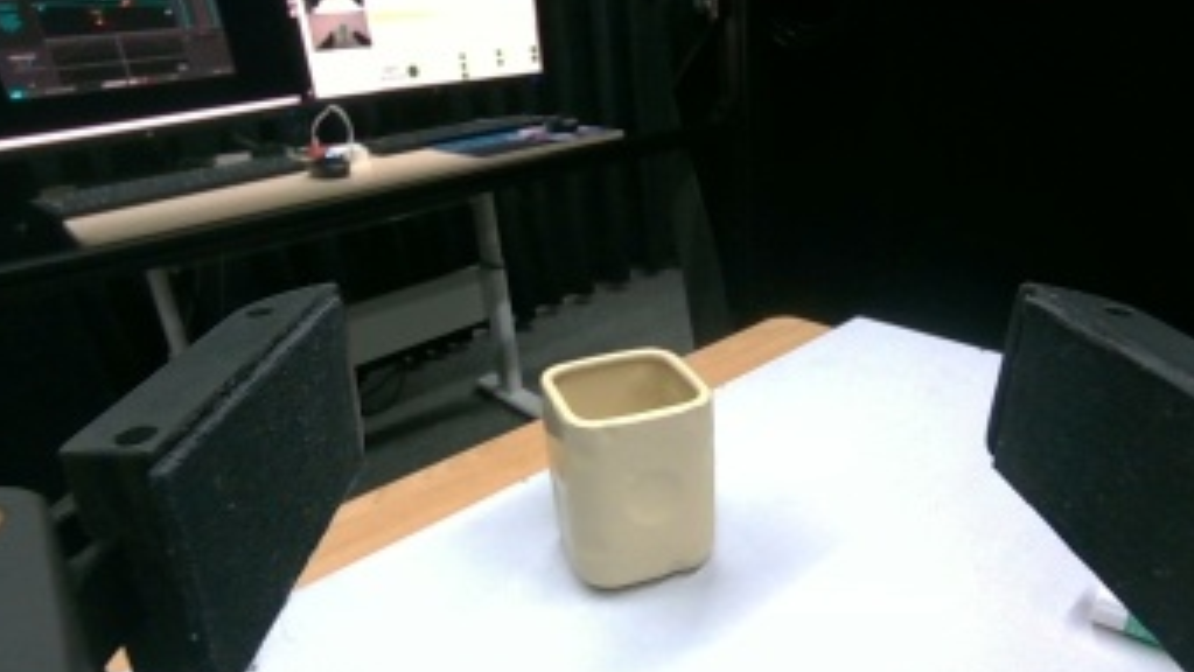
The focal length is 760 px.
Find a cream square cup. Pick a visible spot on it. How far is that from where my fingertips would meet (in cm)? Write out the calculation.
Where the fingertips would meet: at (687, 367), depth ≈ 11.2 cm
Cream square cup: at (611, 516), depth ≈ 39.3 cm
Ahead = object depth - fingertip depth = 39.3 - 11.2 = 28.1 cm
Right of the fingertips ≈ -1.4 cm
Down from the fingertips ≈ 8.1 cm
Total distance = √(ahead² + right² + down²) = √(28.1² + (-1.4)² + 8.1²) = 29.3 cm
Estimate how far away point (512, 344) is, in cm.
202.9
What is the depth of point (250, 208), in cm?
116.1
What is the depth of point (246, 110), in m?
1.508
